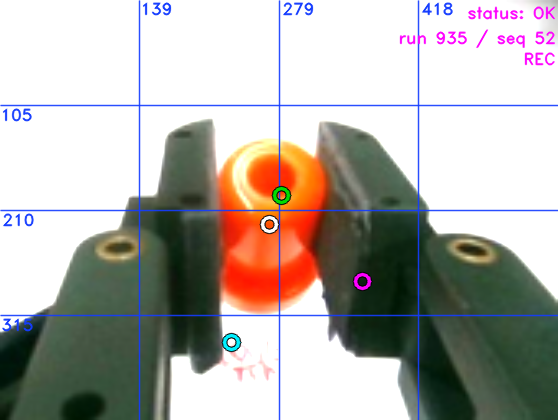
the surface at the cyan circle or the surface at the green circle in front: surface at the green circle
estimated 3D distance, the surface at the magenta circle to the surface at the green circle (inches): 0.7
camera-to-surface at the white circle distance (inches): 3.3
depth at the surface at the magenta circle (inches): 3.1
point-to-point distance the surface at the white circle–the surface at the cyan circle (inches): 2.9
